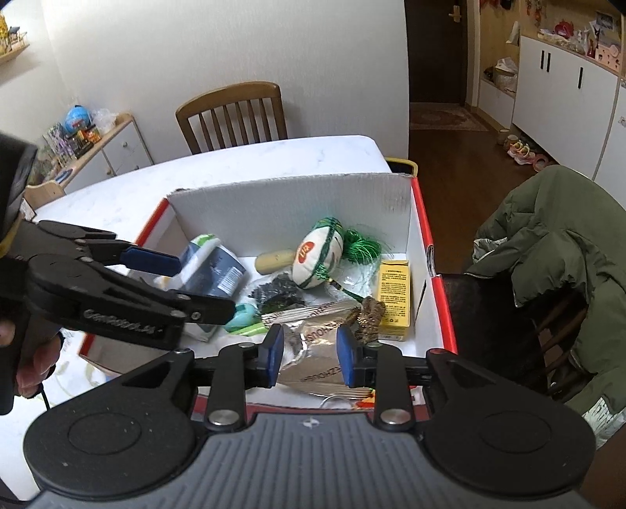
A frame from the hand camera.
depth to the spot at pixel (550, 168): 41.0 cm
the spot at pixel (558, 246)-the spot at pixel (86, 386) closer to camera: The spot at pixel (86, 386)
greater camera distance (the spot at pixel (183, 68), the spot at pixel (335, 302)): The spot at pixel (183, 68)
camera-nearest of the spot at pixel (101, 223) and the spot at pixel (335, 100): The spot at pixel (101, 223)
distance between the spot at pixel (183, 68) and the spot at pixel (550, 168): 132.3 cm
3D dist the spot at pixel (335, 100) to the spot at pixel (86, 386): 126.8 cm
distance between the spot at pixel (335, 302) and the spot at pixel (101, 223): 53.9 cm
